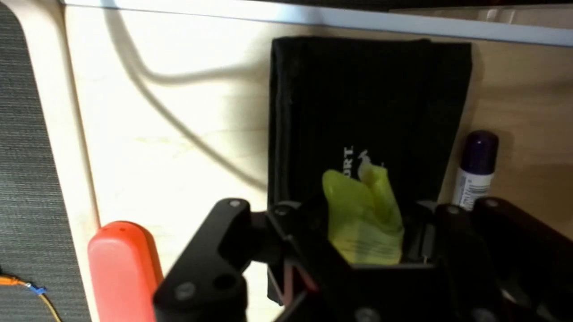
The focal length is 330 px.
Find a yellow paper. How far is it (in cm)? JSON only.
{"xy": [365, 219], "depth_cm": 13.8}
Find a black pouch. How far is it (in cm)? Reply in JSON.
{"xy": [371, 99], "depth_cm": 16.6}
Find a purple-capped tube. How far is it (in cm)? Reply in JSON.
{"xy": [476, 171], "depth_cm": 18.4}
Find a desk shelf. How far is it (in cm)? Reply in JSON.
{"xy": [156, 174], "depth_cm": 20.5}
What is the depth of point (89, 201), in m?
0.211
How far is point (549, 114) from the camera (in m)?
0.188
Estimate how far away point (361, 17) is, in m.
0.170
